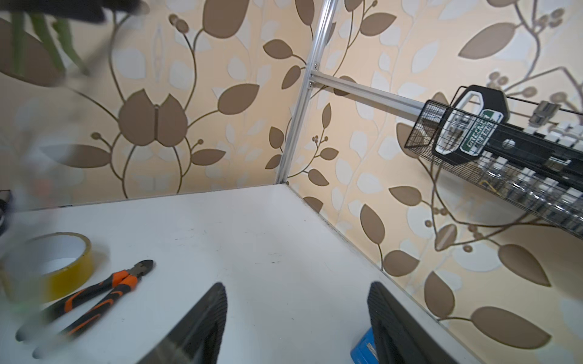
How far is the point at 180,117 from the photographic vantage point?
600 millimetres

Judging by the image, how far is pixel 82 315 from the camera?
306 millimetres

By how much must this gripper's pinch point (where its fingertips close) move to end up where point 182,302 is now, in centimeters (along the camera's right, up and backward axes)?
(-20.3, -15.5, -26.7)

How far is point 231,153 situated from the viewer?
0.753 meters

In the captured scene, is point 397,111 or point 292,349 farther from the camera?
point 397,111

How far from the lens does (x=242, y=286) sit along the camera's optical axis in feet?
1.382

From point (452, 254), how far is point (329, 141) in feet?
1.543

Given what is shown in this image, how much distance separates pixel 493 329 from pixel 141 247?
2.540ft

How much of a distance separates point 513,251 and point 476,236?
0.196ft

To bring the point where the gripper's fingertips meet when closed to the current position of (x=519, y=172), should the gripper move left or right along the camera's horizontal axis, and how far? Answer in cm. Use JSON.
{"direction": "right", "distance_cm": 33.5}

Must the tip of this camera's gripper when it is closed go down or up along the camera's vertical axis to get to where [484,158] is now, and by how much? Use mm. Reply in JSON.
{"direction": "up", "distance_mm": 81}

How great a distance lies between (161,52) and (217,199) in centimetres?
40.1

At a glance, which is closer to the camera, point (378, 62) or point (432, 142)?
point (432, 142)

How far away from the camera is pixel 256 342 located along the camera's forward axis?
0.340m

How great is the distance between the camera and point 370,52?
2.077 feet

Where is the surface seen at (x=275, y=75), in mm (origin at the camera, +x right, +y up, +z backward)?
(-74, 341, -721)

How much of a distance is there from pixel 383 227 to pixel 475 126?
339 mm

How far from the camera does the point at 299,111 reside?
2.740 ft

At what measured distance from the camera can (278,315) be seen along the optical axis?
0.389 metres

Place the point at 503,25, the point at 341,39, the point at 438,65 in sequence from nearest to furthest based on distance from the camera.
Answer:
the point at 503,25, the point at 438,65, the point at 341,39

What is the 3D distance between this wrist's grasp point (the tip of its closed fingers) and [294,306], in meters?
0.374

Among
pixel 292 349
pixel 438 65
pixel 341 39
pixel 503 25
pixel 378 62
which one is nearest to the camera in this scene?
pixel 292 349

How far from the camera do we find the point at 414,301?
0.523m

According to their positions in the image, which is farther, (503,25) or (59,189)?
(59,189)

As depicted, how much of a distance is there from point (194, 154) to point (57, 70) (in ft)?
1.065

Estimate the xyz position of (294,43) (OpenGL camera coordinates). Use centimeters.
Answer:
(-0.5, 44.2, -71.7)

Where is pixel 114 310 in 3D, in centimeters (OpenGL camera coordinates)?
(-28.9, -19.6, -32.4)
